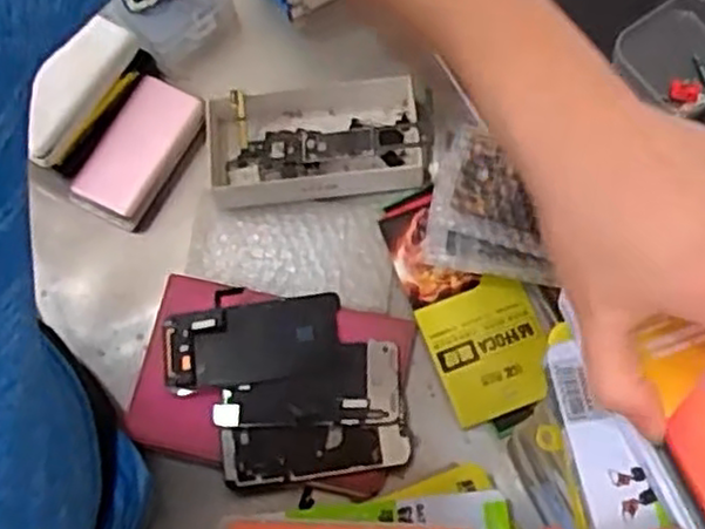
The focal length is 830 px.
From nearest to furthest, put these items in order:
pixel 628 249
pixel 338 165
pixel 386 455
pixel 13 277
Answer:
pixel 628 249 < pixel 13 277 < pixel 386 455 < pixel 338 165

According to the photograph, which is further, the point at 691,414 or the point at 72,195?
the point at 72,195

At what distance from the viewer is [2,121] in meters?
0.32

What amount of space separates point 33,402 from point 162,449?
0.28 metres

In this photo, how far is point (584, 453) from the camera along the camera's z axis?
1.201 feet

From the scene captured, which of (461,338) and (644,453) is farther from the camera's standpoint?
(461,338)

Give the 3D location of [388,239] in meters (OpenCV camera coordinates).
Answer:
(0.031, -0.021, 0.709)

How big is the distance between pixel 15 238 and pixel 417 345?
1.292 ft

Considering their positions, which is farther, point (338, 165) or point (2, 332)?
point (338, 165)

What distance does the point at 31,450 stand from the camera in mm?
394

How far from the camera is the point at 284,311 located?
67.5cm

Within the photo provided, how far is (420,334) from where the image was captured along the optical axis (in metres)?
0.68

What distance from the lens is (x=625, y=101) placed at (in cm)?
32.0

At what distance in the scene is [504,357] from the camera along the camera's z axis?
2.174ft

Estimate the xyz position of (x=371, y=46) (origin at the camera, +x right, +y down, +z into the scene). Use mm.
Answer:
(18, -205, 787)

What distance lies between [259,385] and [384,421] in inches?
4.00

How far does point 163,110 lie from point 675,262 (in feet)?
1.80

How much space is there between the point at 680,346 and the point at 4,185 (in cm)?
28.0

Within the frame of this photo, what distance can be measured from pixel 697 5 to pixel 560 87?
0.21 m

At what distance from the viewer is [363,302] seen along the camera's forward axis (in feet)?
2.27

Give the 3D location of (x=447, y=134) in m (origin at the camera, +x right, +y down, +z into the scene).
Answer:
(0.082, -0.112, 0.720)

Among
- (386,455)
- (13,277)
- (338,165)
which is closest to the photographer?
(13,277)

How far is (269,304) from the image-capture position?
2.221ft
